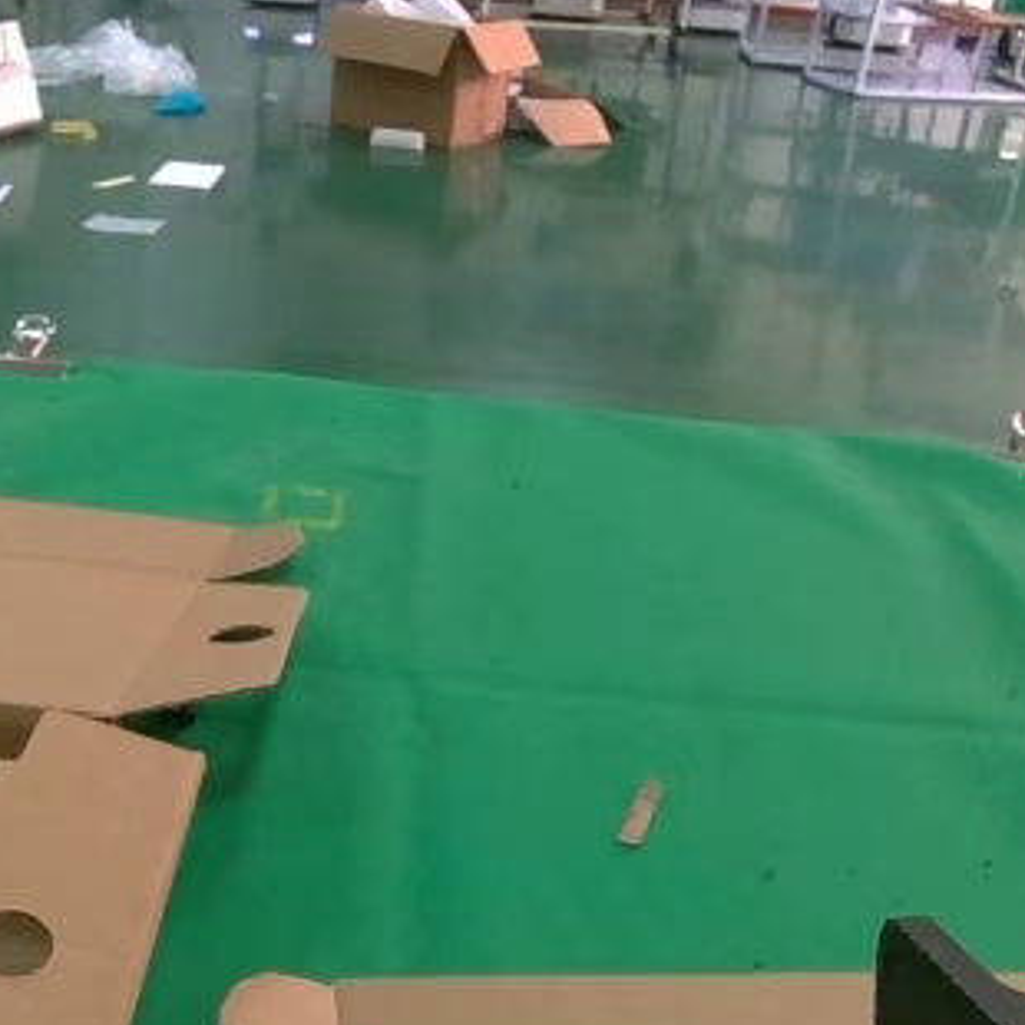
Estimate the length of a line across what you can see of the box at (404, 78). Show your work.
Actual size ≈ 55.8 cm
Opposite edges: (335, 73), (510, 87)
Size in the image = √((510 - 335)² + (87 - 73)²) = 176 px
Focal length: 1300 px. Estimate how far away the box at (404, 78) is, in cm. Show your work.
Distance from the camera = focal length · actual size / size in the image = 1300 · 55.8 / 176 = 412.2 cm
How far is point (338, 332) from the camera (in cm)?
281.6
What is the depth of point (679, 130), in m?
4.375
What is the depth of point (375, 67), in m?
4.079
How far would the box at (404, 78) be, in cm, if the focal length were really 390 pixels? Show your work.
Distance from the camera = focal length · actual size / size in the image = 390 · 55.8 / 176 = 123.6 cm
